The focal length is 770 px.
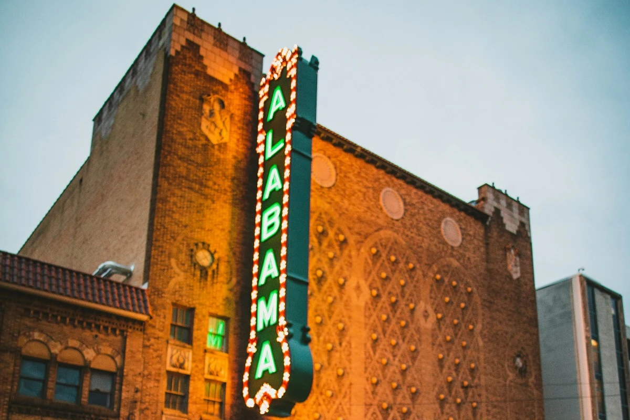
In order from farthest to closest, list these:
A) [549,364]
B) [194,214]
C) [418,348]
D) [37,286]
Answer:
[549,364], [418,348], [194,214], [37,286]

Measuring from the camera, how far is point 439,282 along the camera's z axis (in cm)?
3316

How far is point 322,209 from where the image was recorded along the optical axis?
29781 millimetres

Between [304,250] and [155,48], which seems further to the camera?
[155,48]

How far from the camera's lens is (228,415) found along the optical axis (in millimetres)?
24078

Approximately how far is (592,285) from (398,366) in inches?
698

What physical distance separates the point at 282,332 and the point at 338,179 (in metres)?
9.62

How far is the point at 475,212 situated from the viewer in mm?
36969

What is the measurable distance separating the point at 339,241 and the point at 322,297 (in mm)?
2588

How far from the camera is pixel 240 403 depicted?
80.5 feet

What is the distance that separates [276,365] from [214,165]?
7898mm

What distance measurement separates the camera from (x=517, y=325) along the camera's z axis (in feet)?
119

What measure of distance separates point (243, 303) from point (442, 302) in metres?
10.4

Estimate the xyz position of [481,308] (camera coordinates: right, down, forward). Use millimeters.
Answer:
(7473, 4437, 34719)

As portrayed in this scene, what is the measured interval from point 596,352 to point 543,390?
4.09 meters

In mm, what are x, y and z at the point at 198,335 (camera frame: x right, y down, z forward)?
(-3677, 3959, 24484)

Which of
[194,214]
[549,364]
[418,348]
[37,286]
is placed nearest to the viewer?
[37,286]

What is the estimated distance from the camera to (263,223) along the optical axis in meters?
25.7

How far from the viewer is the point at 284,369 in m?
22.4

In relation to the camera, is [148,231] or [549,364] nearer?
[148,231]

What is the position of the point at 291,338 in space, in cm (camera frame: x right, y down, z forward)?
(-69, 379, 2284)

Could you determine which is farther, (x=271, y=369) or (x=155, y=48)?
(x=155, y=48)

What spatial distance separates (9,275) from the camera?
69.0 ft
